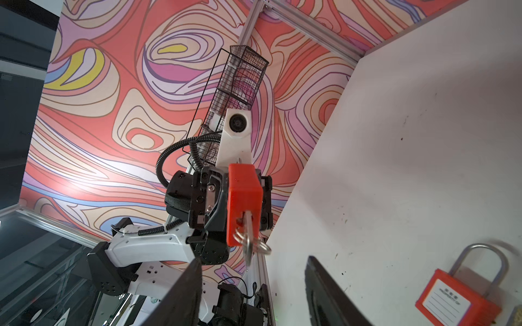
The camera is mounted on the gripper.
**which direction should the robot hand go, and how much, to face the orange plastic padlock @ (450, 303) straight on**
18.7 cm to the right; 9.8 cm down

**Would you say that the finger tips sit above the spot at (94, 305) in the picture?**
yes

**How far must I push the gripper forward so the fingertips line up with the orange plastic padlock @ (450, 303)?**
3.3 cm

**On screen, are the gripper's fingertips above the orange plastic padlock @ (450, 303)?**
yes

